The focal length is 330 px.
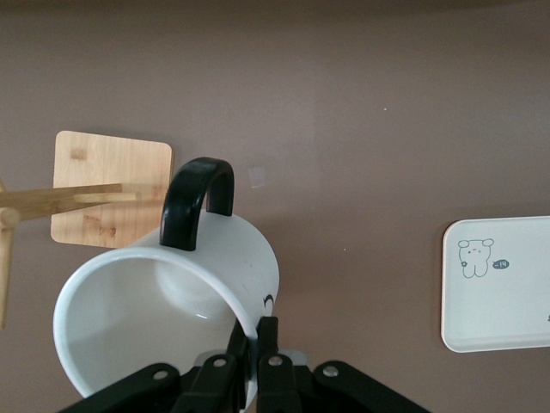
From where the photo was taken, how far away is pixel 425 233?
521 millimetres

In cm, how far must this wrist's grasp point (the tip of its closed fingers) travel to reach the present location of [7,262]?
22.4

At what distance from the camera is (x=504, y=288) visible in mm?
539

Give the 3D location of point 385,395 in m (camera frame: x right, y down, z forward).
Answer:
(0.032, 0.054, 0.097)

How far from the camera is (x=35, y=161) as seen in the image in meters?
0.469

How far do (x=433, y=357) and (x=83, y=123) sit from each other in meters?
0.650

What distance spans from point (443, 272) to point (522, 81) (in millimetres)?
317

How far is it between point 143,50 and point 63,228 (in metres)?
0.278

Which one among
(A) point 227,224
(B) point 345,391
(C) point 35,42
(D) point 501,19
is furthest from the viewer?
(D) point 501,19

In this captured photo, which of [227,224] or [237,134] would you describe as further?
[237,134]

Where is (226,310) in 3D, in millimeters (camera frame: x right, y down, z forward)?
(-35, 68, 226)

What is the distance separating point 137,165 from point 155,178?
0.030 meters

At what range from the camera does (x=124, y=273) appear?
176 mm

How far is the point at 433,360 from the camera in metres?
0.545

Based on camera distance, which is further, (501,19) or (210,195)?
(501,19)

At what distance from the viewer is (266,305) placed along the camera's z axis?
0.544 ft

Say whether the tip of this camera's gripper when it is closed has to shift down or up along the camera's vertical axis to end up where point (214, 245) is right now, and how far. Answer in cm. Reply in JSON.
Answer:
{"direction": "up", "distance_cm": 4.6}

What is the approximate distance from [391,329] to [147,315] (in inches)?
17.67

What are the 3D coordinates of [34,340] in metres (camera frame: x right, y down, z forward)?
(-0.367, 0.196, 0.498)

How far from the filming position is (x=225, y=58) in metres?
0.472

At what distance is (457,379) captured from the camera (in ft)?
1.812

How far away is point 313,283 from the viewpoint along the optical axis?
0.517 meters

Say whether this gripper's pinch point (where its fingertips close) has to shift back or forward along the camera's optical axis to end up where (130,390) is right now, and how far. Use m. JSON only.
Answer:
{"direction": "back", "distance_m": 0.063}

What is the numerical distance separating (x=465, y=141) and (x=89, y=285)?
1.764ft

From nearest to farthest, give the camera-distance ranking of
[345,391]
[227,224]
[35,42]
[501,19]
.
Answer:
[345,391], [227,224], [35,42], [501,19]

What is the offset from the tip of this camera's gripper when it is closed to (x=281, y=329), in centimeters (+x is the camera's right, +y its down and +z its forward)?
(1.6, 12.4, 35.8)

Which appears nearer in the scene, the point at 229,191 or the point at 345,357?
the point at 229,191
